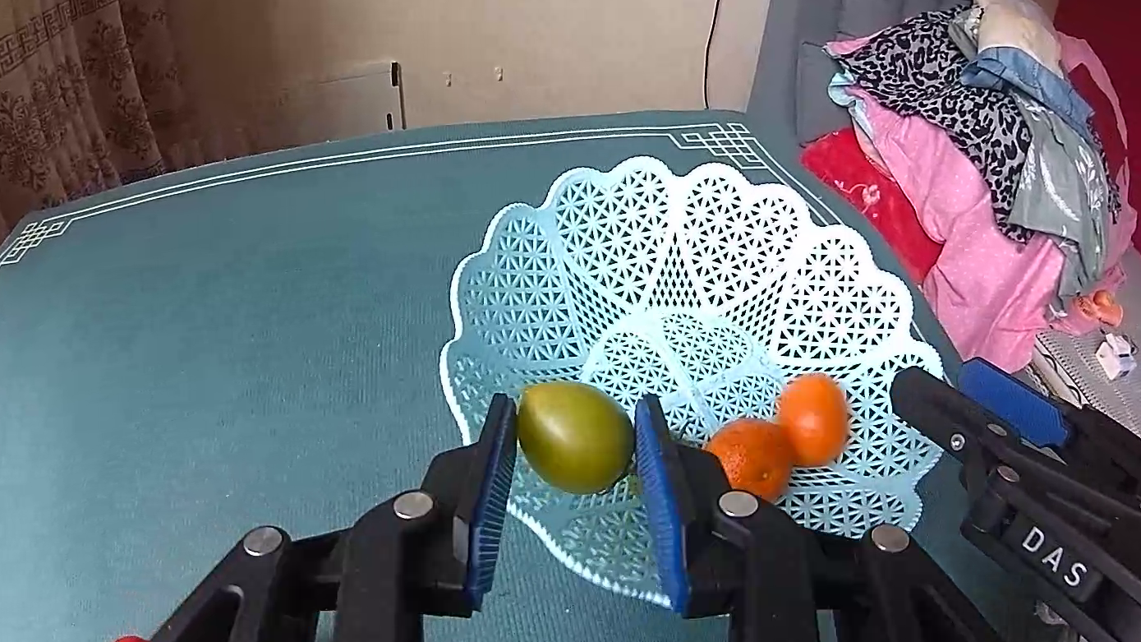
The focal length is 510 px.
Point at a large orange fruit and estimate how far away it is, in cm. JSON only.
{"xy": [812, 404], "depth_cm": 19.1}
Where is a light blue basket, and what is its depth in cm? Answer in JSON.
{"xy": [698, 288], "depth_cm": 27.2}
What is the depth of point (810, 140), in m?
1.406
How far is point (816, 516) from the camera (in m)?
0.171
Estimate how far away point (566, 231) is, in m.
0.251
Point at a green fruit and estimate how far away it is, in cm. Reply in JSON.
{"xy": [575, 433], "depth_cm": 11.4}
